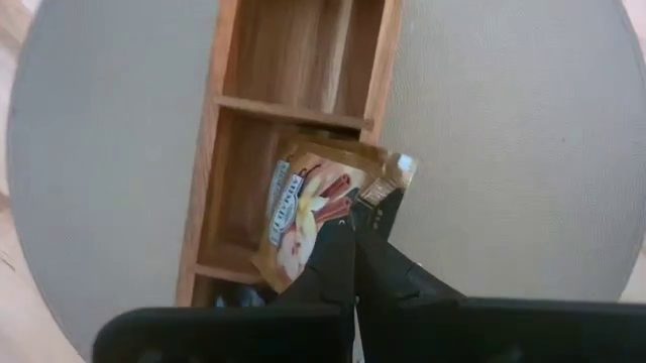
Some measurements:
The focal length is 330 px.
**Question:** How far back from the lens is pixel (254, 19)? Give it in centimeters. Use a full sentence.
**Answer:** The camera is separated from pixel (254, 19) by 15.5 centimeters.

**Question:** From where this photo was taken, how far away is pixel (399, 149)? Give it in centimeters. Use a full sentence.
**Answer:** Pixel (399, 149) lies at roughly 18.9 centimeters from the camera.

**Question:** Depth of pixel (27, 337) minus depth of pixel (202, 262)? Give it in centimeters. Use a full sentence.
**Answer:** The additional distance from the camera to pixel (27, 337), beyond pixel (202, 262), is 5.7 centimeters.

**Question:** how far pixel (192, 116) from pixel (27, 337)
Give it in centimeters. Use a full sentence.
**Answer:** Between pixel (192, 116) and pixel (27, 337), the distance is 17.7 centimeters.

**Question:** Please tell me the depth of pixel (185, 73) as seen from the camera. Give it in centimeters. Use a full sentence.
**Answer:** The scene depth at pixel (185, 73) is 19.1 centimeters.

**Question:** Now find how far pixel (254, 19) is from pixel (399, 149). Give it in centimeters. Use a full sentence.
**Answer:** The 3D distance between pixel (399, 149) and pixel (254, 19) comes to 10.2 centimeters.

